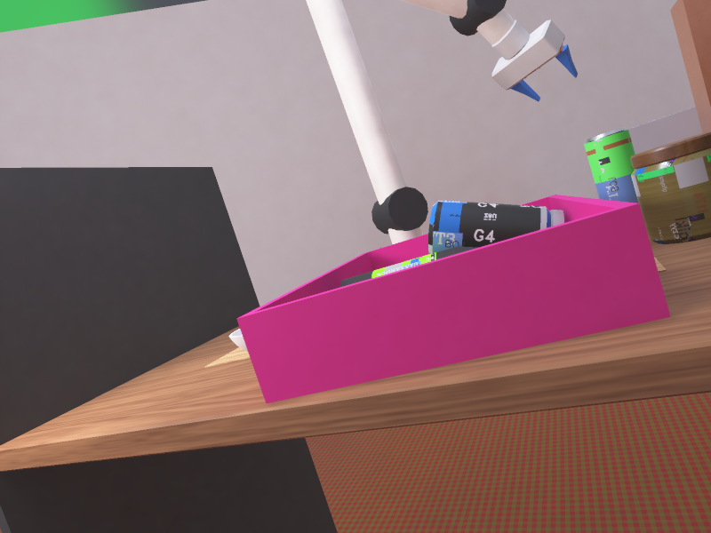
> Of the two, the jar at (x=675, y=189) and the point at (x=374, y=290), which one is farther back? Reply in plain English.
That would be the jar at (x=675, y=189).
> From this vantage point, how far off is the point at (x=453, y=449)? Reply in plain English.
That's 177.2 centimeters.
> Estimate depth: the point at (x=414, y=489). Reply in plain English.
Its depth is about 159.7 centimeters.
> Depth reading at the point at (x=335, y=372)? Reply in plain English.
36.7 centimeters or so.
> distance from camera to the point at (x=415, y=197)? Reply in plain English.
Estimated at 78.6 centimeters.
> How far is the point at (x=374, y=290) to the jar at (x=675, y=189)? Reply in plain English.
Approximately 34.0 centimeters.
